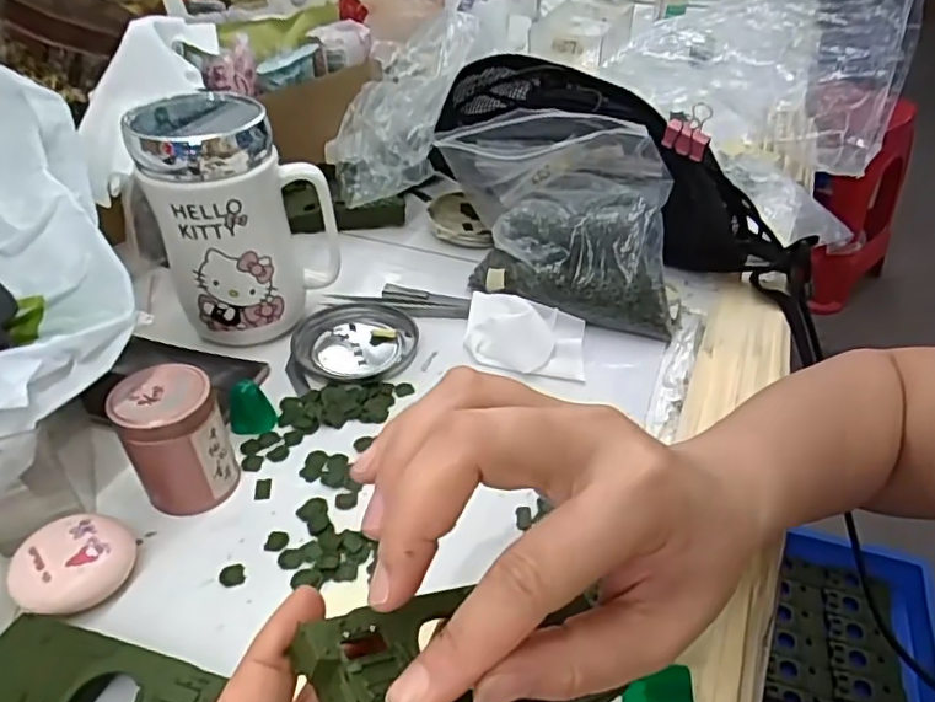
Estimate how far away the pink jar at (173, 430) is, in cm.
34.4
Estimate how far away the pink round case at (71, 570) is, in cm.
31.2
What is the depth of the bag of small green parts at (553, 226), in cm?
48.5
